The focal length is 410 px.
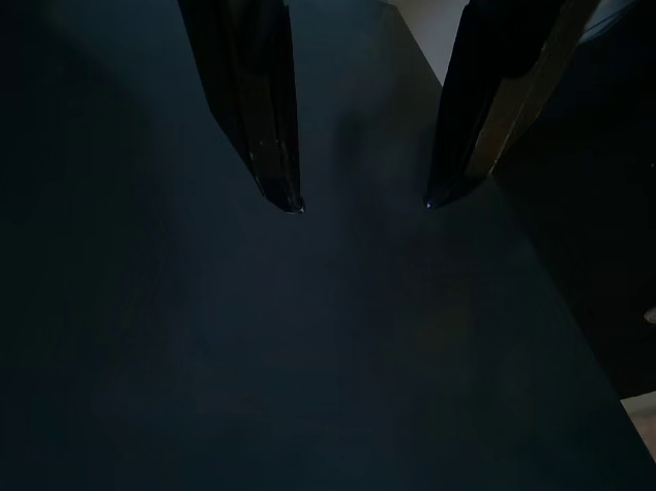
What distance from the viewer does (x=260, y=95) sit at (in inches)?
2.87

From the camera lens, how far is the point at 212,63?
0.070 m

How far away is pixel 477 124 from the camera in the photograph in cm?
7.8

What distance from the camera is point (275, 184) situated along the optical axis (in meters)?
0.092

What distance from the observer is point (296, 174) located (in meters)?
0.094

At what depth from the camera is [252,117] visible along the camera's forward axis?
7.6 centimetres

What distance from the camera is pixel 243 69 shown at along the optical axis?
2.73 inches

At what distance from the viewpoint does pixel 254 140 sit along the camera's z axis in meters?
0.080

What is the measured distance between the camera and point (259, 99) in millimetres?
73
